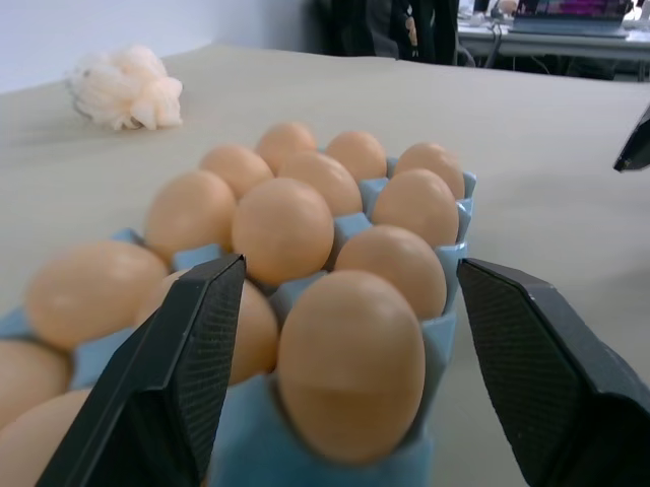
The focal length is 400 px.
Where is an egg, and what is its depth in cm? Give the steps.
Position in the image: (349, 360)
Endpoints: (277, 367), (425, 367)
Size in pixels = 425 − 277 = 148 px
Real size ≈ 3.8 cm
Depth = focal length × real size ÷ size in pixels = 400 × 3.8 ÷ 148 = 10.3 cm
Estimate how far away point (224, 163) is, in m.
0.194
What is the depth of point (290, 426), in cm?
9.7
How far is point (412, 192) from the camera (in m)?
0.186
